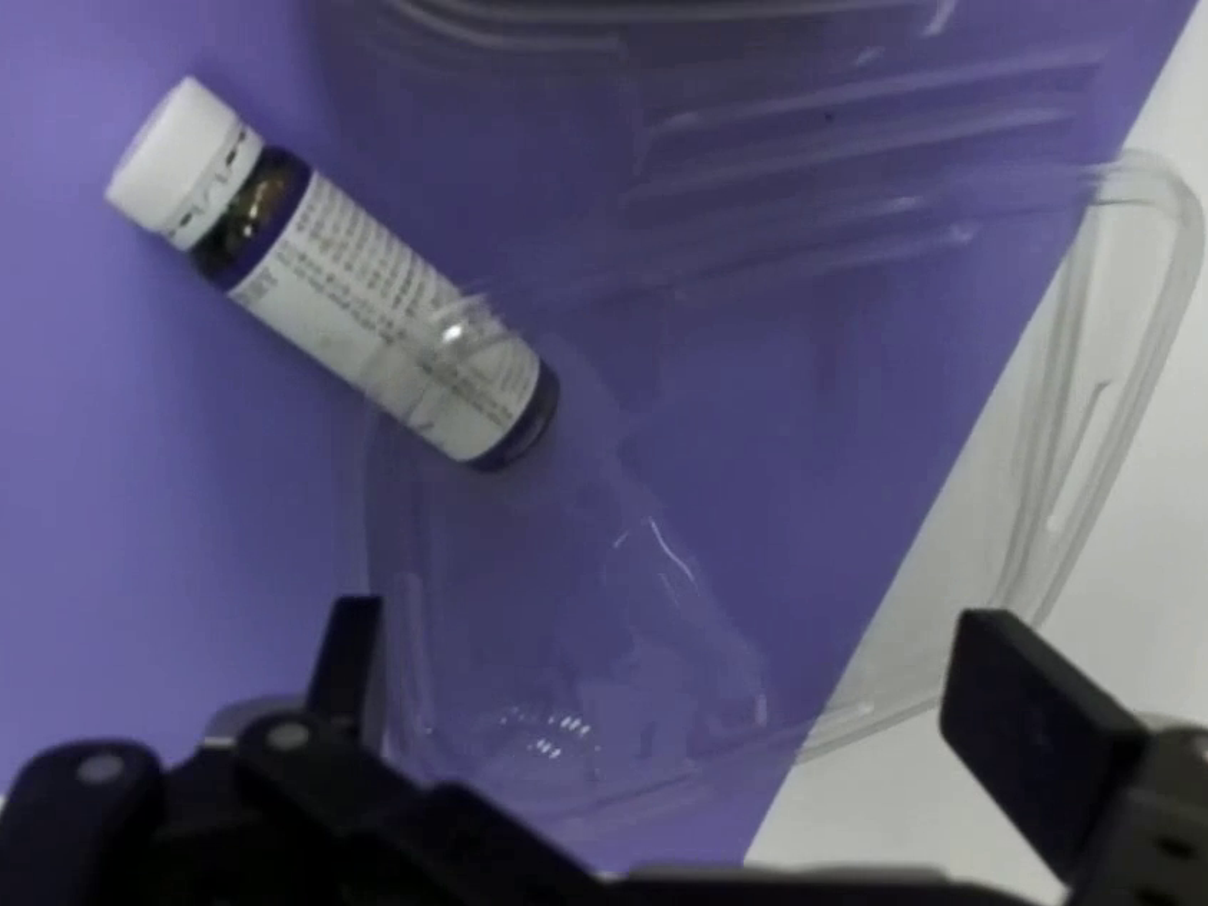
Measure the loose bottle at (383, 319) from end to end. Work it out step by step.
Physical span ≈ 8.0 cm
Edges: (140, 131), (534, 437)
Span in pixels = sqrt((534 - 140)^2 + (437 - 131)^2) = 499 px
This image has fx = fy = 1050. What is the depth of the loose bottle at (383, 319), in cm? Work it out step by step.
Distance from the camera = focal length * physical span / span in pixels = 1050 * 8.0 / 499 = 16.8 cm
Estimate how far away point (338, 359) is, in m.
0.17
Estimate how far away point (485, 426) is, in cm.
18.3
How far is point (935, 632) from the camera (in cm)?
28.1
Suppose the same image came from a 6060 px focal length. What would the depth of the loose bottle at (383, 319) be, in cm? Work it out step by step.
Distance from the camera = focal length * physical span / span in pixels = 6060 * 8.0 / 499 = 97.2 cm
